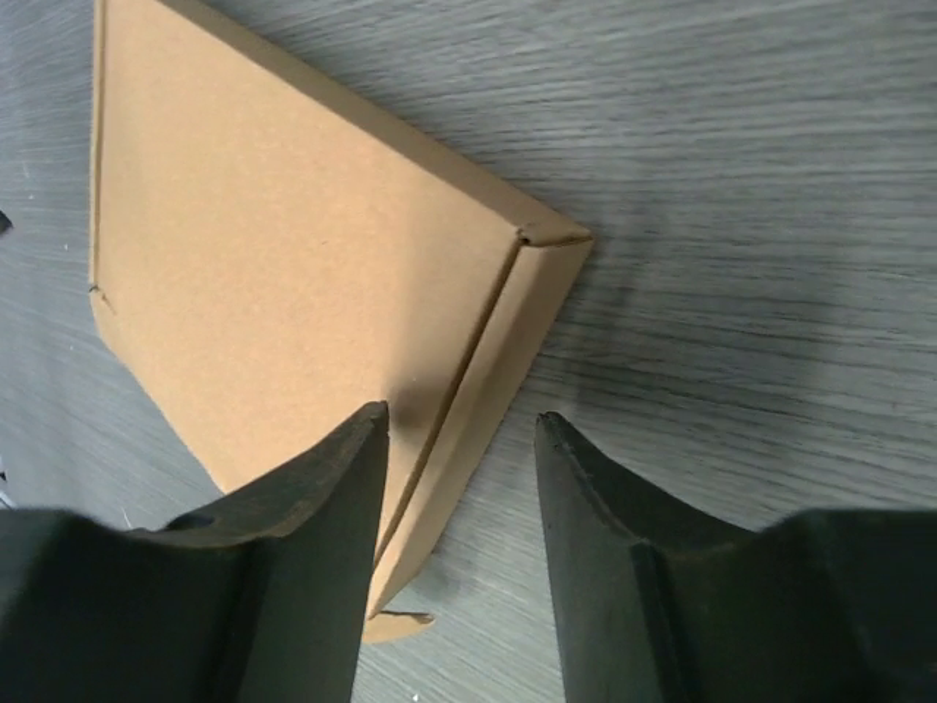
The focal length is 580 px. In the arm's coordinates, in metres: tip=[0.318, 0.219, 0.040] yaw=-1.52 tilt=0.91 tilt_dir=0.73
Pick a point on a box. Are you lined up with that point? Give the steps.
Box: pixel (303, 262)
Spot straight below the gripper: (460, 420)
Gap right in the picture ~ -0.046 m
Gap up in the picture ~ 0.038 m
Picture right, in the arm's axes = (cos(yaw), sin(yaw)) = (cos(-1.52), sin(-1.52)) = (0.051, -0.999)
Picture up, in the arm's axes = (-sin(yaw), cos(yaw)) = (0.999, 0.051)
Move = gap right * picture right + gap up * picture up = -0.046 * (0.051, -0.999) + 0.038 * (0.999, 0.051) = (0.036, 0.048) m
New position = tip + move = (0.318, 0.219) + (0.036, 0.048) = (0.354, 0.267) m
Distance to move = sqrt(0.036**2 + 0.048**2) = 0.060 m
Lined up (within 0.02 m)? 0.060 >= 0.02, so no
